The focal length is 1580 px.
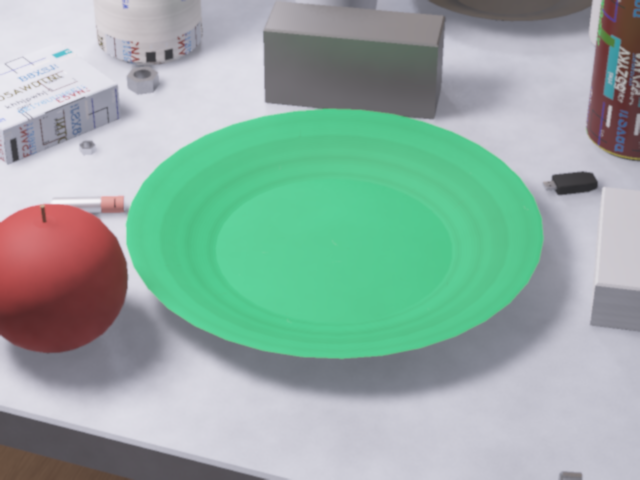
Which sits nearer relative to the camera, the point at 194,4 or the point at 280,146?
the point at 280,146

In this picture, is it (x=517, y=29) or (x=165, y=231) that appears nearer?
(x=165, y=231)

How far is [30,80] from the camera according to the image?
1042 millimetres

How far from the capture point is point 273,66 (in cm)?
105.3

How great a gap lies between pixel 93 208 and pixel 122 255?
0.118 m

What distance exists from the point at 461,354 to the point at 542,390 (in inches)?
1.99

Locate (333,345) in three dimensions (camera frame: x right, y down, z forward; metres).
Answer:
(0.007, 0.057, 0.846)

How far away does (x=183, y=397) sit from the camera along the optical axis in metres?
0.839

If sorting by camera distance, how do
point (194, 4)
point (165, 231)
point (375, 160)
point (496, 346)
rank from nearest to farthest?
point (496, 346), point (165, 231), point (375, 160), point (194, 4)

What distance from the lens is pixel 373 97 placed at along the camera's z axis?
3.456 ft

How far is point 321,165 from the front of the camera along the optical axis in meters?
1.000

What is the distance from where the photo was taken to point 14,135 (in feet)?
3.293

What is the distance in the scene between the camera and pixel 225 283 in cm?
90.8

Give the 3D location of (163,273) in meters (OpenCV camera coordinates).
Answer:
(-0.089, 0.019, 0.895)

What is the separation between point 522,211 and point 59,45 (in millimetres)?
350

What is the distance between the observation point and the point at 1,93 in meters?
1.029

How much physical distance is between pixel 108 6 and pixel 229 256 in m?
0.249
